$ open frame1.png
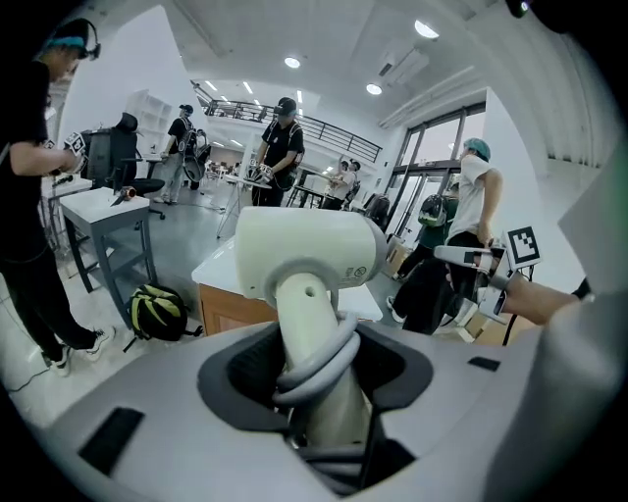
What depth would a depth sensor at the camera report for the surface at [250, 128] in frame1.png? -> 14.6 ft
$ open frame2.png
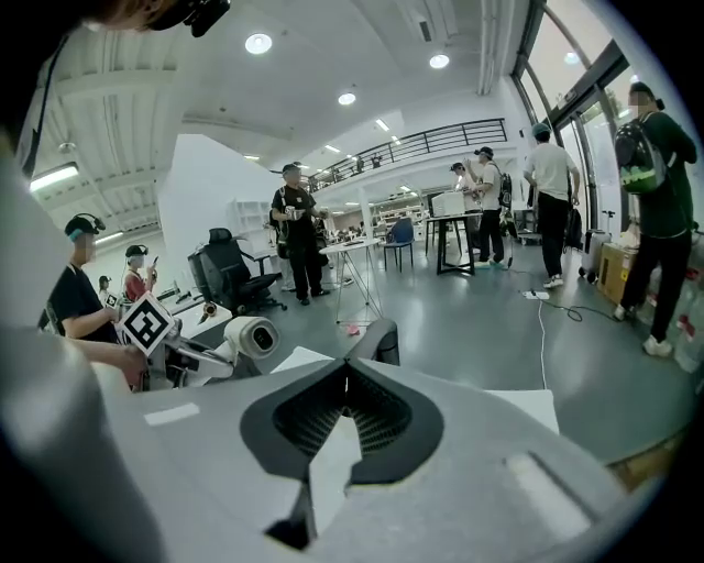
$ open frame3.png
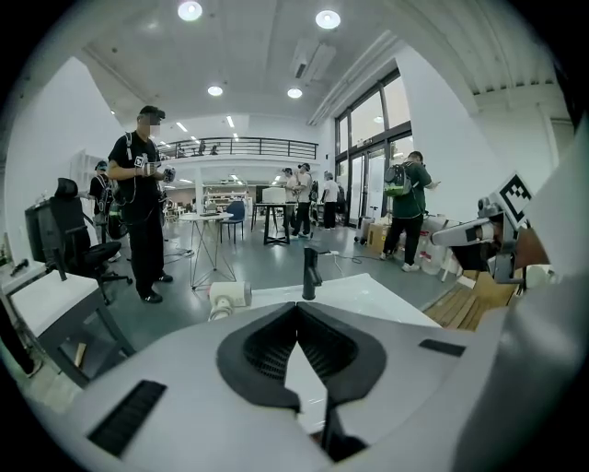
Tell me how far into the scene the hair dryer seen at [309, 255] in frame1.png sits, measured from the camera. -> 0.3 ft
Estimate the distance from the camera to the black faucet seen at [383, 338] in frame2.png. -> 0.6 ft
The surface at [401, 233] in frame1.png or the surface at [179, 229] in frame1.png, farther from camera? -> the surface at [401, 233] in frame1.png
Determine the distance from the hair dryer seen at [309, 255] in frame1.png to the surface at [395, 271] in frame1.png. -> 8.6 ft
